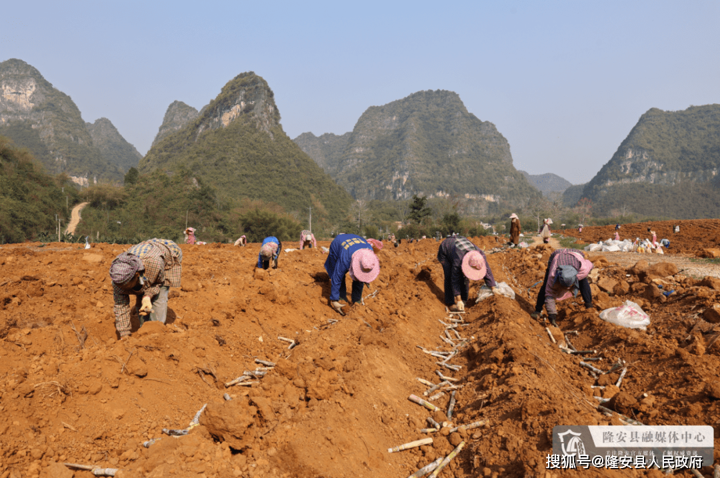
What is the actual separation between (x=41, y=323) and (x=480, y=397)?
5.28 m

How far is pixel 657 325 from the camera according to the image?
5.27m

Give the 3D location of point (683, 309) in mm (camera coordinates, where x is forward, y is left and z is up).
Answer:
(5469, -4680, -1022)

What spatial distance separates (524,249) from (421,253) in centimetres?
421

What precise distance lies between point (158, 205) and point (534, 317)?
45.7 metres

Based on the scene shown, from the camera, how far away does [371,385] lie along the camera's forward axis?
12.0ft

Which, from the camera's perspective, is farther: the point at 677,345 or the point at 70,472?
the point at 677,345

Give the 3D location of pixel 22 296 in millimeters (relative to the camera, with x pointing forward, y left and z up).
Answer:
(5738, 5123, -870)

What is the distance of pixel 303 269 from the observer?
8.99 meters

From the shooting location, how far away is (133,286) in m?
4.23

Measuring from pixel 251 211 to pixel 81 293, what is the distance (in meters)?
38.1

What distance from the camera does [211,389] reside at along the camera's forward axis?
3756 mm

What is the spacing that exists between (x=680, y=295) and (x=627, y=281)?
1.48 meters

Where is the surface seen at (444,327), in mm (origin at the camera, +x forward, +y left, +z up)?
(6332, -1412, -1485)

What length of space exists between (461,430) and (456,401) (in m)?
0.70

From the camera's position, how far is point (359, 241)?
6184mm

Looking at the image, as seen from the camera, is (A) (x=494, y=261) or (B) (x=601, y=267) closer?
(B) (x=601, y=267)

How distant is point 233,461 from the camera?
103 inches

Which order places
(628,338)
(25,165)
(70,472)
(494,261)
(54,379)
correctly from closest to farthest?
(70,472), (54,379), (628,338), (494,261), (25,165)

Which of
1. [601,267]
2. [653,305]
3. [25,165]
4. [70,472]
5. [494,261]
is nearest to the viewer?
[70,472]

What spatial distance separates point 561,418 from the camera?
265 cm

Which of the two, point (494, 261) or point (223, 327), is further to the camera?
point (494, 261)

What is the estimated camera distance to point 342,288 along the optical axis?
6.66 m
